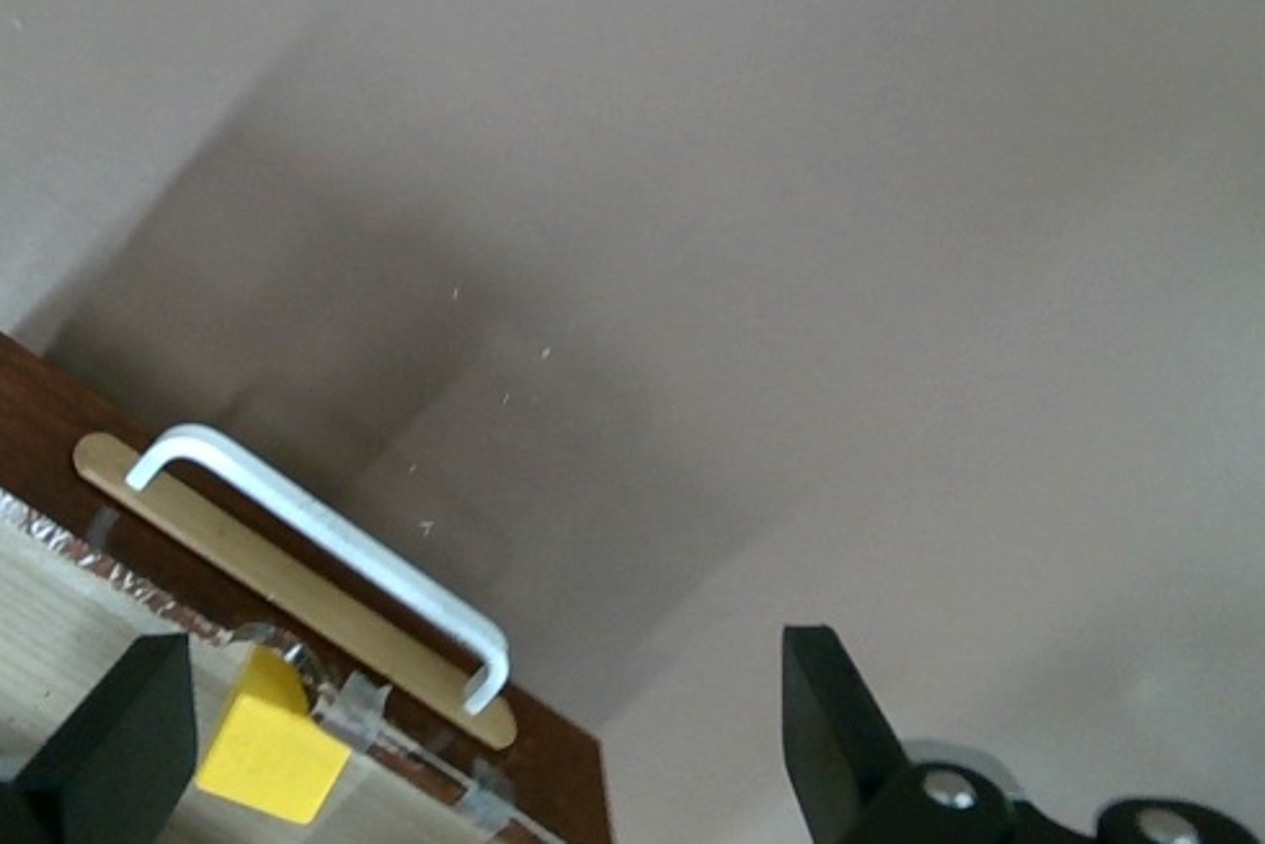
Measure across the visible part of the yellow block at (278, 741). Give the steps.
Actual span ≈ 4.8 cm
Edge pixels: (225, 716), (340, 770)
Span in the image = √((340 − 225)² + (770 − 716)²) = 127 px
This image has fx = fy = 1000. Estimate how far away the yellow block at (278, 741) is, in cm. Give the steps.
Depth = focal length × actual span / span in the image = 1000 × 4.8 / 127 = 37.8 cm
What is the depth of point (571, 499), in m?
0.54
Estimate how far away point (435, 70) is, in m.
0.46
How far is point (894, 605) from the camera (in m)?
0.57
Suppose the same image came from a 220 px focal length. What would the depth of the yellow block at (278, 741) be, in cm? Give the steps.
Depth = focal length × actual span / span in the image = 220 × 4.8 / 127 = 8.3 cm
